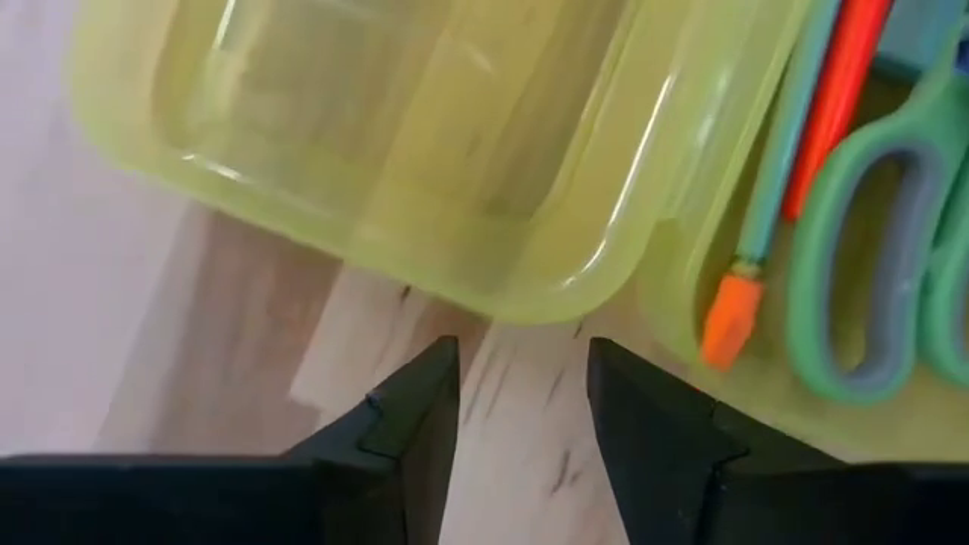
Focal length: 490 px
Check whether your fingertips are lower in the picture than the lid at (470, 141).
Yes.
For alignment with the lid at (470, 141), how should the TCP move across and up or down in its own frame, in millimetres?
Shift 15 millimetres left and 44 millimetres up.
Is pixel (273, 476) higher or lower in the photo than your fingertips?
In the photo, pixel (273, 476) appears lower than the fingertips.
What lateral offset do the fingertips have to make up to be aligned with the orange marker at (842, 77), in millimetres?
Looks like 76 millimetres right.
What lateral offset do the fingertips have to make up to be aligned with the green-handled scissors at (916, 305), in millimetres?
Looks like 100 millimetres right.
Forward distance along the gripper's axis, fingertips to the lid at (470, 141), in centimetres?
It's 4.5 centimetres.
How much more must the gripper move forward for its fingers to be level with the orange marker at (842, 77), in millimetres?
About 31 millimetres along the axis.
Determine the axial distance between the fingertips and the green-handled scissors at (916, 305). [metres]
Still 0.019 metres.
